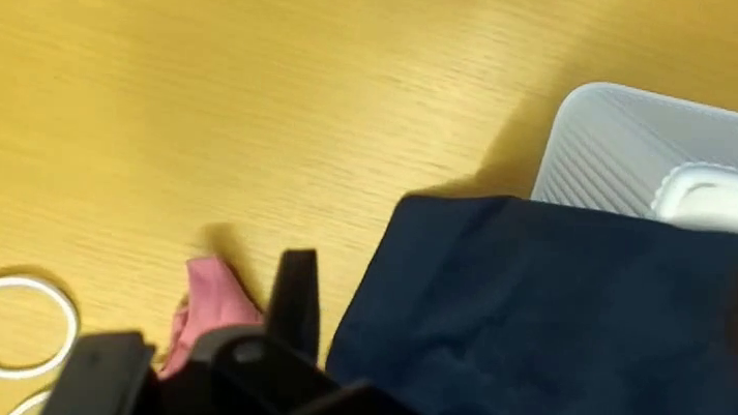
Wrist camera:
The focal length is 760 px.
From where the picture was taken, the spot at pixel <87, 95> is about 47.7 cm away.
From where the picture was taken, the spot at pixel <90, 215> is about 49.7 cm away.
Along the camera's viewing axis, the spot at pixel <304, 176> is 48.9 cm out.
